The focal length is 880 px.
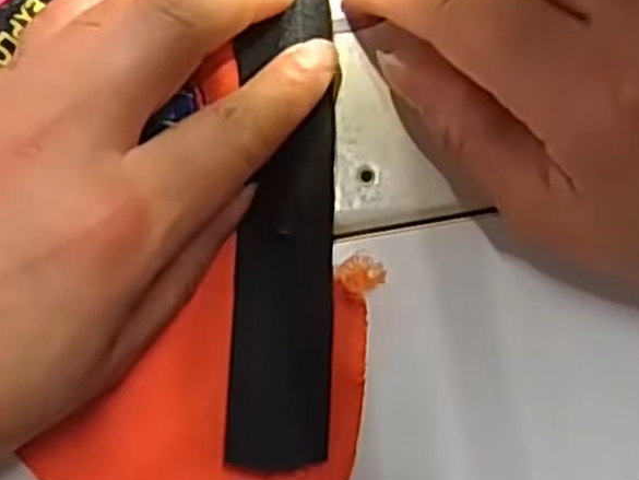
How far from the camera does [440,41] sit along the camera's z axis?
202 mm

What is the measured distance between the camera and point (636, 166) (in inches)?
7.37

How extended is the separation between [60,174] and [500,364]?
0.128 metres

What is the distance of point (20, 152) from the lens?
18.1 cm

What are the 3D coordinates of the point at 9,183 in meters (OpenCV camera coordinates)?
(-0.063, -0.011, 0.180)

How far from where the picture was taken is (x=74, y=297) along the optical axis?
181mm

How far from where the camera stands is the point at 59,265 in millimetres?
179

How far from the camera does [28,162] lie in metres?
0.181

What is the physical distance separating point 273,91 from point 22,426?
0.324 ft

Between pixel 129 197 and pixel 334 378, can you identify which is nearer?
pixel 129 197

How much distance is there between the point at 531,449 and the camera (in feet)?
0.784

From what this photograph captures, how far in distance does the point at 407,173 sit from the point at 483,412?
69mm

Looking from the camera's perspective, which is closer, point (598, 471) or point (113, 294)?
point (113, 294)

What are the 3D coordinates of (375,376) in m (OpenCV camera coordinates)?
(0.015, 0.037, 0.236)

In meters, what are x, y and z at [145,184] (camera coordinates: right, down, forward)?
(-0.037, -0.012, 0.190)

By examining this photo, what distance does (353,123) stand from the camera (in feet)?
0.797

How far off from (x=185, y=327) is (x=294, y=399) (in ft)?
0.113

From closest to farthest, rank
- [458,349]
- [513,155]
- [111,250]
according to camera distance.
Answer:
[111,250]
[513,155]
[458,349]

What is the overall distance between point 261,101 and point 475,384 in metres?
0.096

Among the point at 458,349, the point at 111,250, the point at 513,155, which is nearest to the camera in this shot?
the point at 111,250

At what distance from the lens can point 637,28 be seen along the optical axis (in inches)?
7.20

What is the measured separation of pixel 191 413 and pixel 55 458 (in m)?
0.037

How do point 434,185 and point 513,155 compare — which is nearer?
point 513,155
